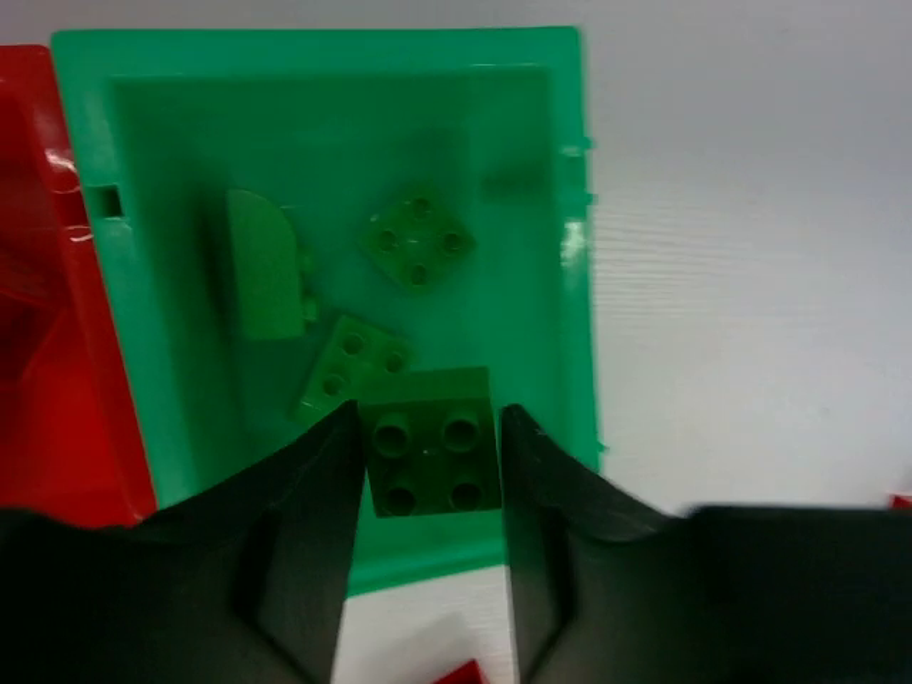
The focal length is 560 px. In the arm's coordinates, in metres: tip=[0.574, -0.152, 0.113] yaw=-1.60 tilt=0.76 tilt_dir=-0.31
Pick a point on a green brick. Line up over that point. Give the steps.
Green brick: pixel (425, 421)
Where the gripper would land: (429, 414)
Offset right in the image ≈ -0.005 m
Offset up in the image ≈ 0.004 m
Image right, in the arm's axes = (cos(yaw), sin(yaw)) = (cos(-1.60), sin(-1.60)) = (-0.029, -1.000)
Image up, in the arm's axes = (-sin(yaw), cos(yaw)) = (1.000, -0.029)
Move = offset right * image right + offset up * image up = -0.005 * (-0.029, -1.000) + 0.004 * (1.000, -0.029) = (0.004, 0.005) m
Target = tip + move = (0.574, -0.152) + (0.004, 0.005) = (0.578, -0.147) m
Distance to move = sqrt(0.004^2 + 0.005^2) = 0.006 m
Lined up already (within 0.02 m)? 0.006 < 0.02, so yes
